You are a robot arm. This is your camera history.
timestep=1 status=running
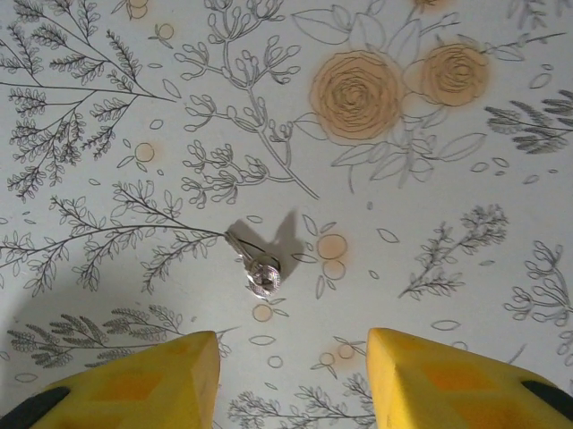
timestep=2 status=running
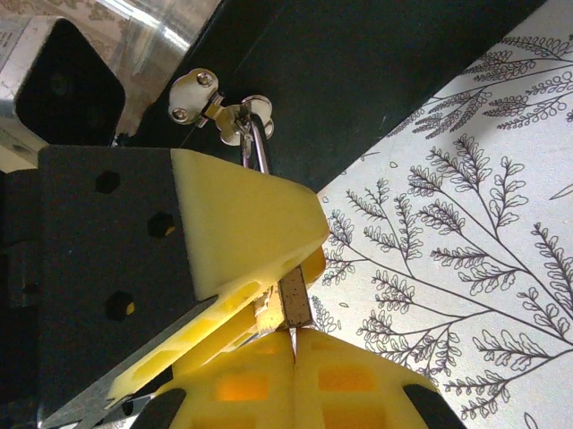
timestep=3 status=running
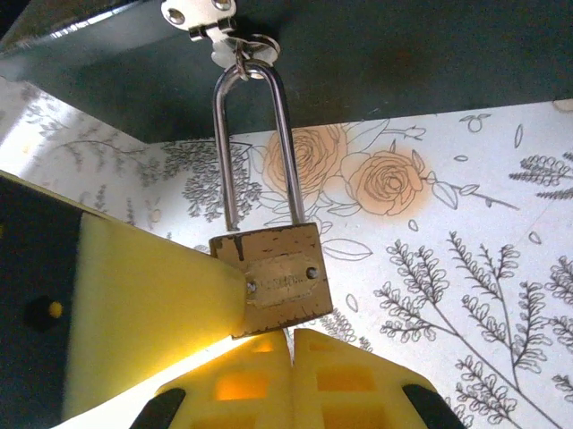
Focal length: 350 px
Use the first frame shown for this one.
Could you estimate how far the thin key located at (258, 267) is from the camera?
about 0.153 metres
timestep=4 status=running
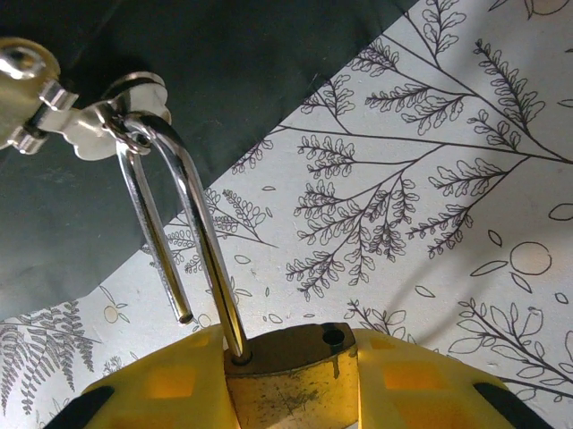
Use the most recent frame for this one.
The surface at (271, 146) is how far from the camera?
about 0.118 metres
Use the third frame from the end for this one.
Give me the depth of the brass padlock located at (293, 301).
about 0.087 metres
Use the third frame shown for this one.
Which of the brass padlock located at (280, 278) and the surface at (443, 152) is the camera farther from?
the surface at (443, 152)
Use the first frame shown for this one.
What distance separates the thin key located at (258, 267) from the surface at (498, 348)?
about 0.108 metres
